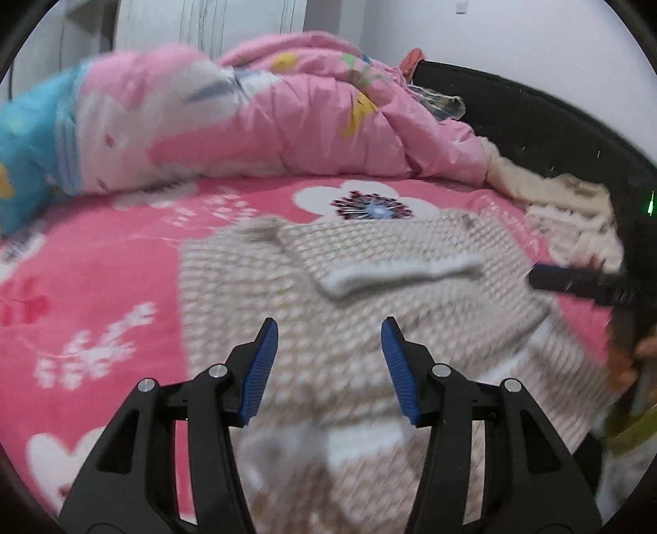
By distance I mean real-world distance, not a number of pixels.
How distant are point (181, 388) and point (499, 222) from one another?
421 mm

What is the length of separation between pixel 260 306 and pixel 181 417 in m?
0.12

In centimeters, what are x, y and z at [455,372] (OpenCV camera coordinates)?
(4.3, 3.8, 7.2)

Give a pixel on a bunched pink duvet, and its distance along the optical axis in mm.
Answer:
[288, 123], 382 mm

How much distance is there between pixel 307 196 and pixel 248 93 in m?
0.21

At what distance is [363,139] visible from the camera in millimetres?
430

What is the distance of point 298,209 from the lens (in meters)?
0.37

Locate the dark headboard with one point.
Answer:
(534,111)

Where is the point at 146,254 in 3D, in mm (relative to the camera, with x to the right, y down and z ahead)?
(-229, -10, 254)

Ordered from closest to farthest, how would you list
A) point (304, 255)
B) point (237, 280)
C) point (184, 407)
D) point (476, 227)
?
1. point (184, 407)
2. point (237, 280)
3. point (304, 255)
4. point (476, 227)

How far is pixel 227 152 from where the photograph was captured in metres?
0.37

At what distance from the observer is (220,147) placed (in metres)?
0.36

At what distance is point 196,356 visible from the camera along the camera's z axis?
155 mm

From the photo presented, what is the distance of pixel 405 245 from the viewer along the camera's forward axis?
253 mm

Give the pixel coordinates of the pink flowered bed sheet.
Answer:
(103,267)

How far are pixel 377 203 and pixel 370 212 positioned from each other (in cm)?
3.4

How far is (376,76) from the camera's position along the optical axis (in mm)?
419

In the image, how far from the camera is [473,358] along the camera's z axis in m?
0.17

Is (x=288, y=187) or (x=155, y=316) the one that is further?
(x=288, y=187)

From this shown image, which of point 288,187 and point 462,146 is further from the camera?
point 462,146
